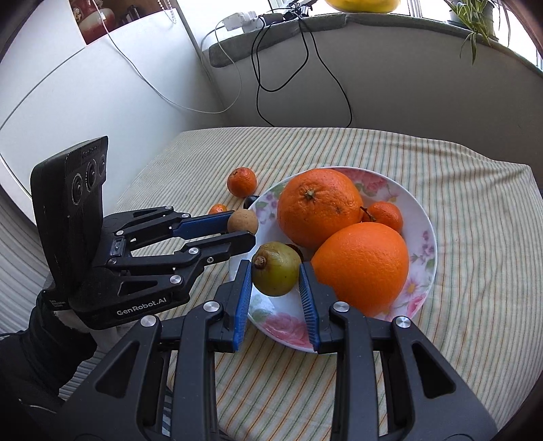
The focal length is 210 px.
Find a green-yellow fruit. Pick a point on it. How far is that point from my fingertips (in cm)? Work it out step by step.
Where the fingertips would meet: pixel (274, 272), depth ≈ 12.9 cm
Green-yellow fruit: pixel (275, 273), depth ≈ 11.1 cm
Ahead = object depth - fingertip depth = 11.1 - 12.9 = -1.8 cm
Right of the fingertips ≈ 0.0 cm
Down from the fingertips ≈ -0.5 cm
Straight-line distance = sqrt(ahead^2 + right^2 + down^2) = sqrt((-1.8)^2 + 0.0^2 + (-0.5)^2) = 1.9 cm
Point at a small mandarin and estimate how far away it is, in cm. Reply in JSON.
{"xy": [385, 215], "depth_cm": 15.0}
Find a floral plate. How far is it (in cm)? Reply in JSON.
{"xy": [420, 216], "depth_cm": 14.9}
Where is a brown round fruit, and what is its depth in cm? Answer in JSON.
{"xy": [242, 221], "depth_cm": 16.4}
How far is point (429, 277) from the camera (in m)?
0.116
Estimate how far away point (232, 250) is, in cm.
15.2
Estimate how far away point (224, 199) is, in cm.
28.5
